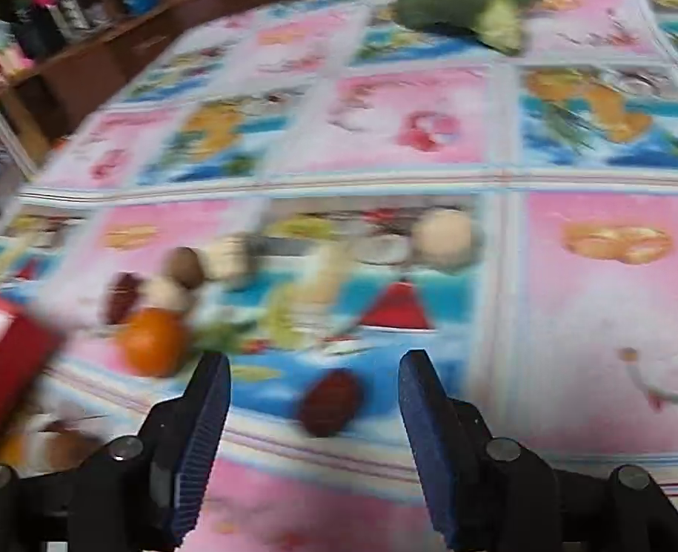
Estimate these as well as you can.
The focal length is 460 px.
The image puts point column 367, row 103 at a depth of 309 millimetres.
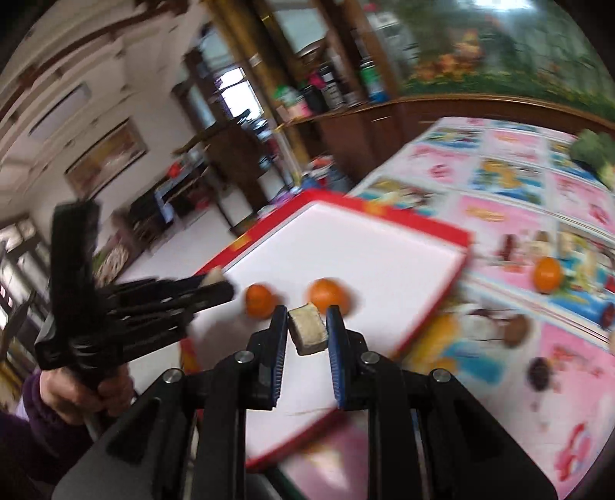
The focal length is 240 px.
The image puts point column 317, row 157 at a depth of 2028 millimetres.
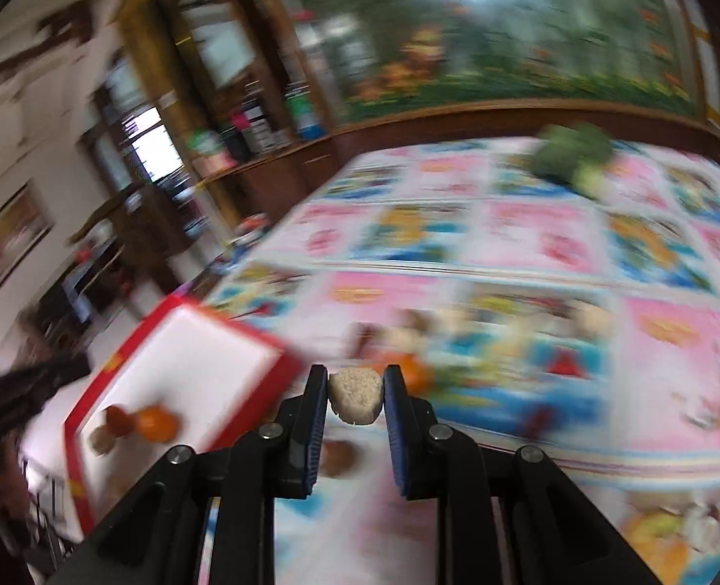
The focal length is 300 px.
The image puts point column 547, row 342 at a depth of 181 millimetres.
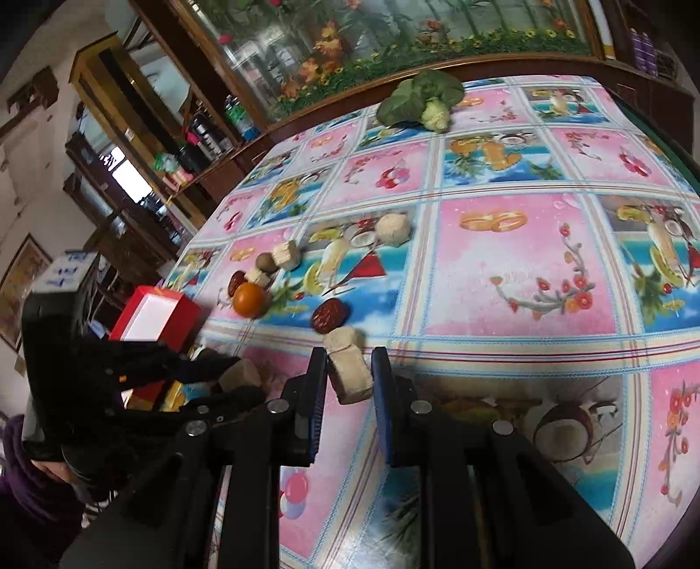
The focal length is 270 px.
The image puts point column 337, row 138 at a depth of 450 millimetres.
